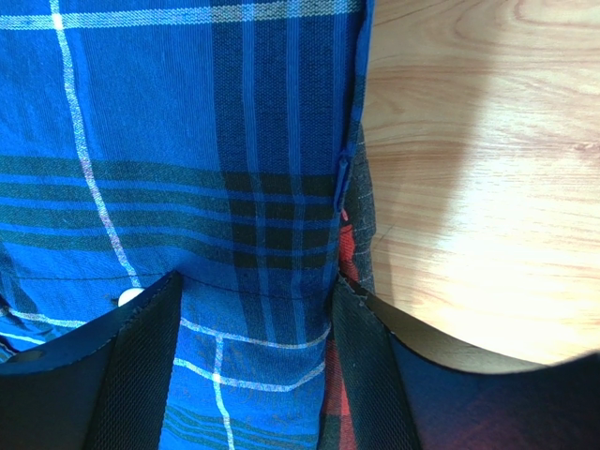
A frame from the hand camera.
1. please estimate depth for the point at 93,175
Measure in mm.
117 mm
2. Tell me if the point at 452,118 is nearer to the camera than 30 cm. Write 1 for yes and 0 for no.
1
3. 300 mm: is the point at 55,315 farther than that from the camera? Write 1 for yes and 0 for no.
0
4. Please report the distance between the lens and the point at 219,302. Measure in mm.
136 mm
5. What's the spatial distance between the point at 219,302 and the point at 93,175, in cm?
5.8 cm
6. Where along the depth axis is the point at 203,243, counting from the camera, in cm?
12.3 cm
